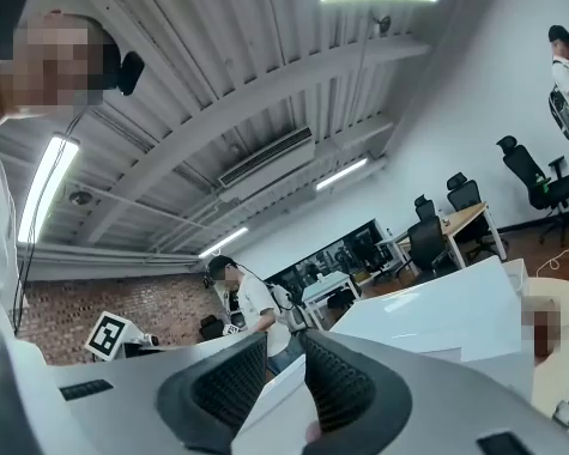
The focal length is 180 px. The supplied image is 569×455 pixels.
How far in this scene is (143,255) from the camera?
2.612 metres

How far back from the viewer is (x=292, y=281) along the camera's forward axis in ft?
13.689

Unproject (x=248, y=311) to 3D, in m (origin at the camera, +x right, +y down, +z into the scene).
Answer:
(-0.237, 0.552, 1.093)

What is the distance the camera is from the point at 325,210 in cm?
440.4

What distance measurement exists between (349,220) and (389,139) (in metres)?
2.062

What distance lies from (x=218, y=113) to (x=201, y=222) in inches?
78.01

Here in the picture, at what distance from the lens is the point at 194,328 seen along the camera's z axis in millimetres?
3188

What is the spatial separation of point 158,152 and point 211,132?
0.613 metres

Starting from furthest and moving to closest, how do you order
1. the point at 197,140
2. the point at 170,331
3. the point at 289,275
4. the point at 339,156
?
the point at 289,275 → the point at 339,156 → the point at 170,331 → the point at 197,140

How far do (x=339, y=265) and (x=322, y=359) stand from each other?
4.316 metres

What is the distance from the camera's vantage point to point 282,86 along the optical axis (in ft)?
5.047

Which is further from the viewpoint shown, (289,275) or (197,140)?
(289,275)

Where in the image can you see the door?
(271, 420)

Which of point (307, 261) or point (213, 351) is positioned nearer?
point (213, 351)

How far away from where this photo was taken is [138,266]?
265.8cm

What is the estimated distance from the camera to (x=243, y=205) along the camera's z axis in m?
3.296

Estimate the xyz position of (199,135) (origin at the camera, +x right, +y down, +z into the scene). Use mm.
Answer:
(-812, -896, 1569)

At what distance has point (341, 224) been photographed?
14.159 feet
